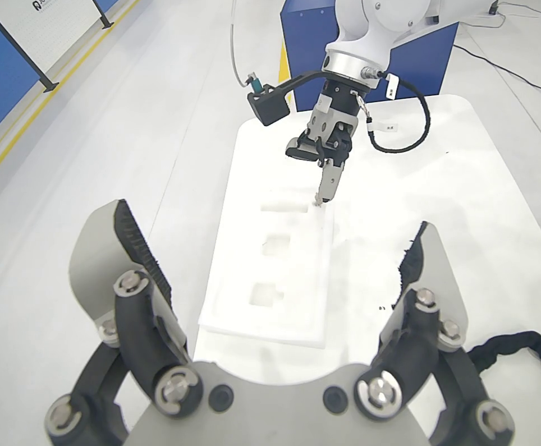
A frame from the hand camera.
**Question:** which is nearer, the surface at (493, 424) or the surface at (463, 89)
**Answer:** surface at (493, 424)

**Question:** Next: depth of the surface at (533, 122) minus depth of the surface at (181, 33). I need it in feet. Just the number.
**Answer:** -4.7

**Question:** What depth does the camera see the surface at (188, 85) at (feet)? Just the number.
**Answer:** 6.9

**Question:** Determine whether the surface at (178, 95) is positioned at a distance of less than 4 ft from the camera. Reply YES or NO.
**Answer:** NO

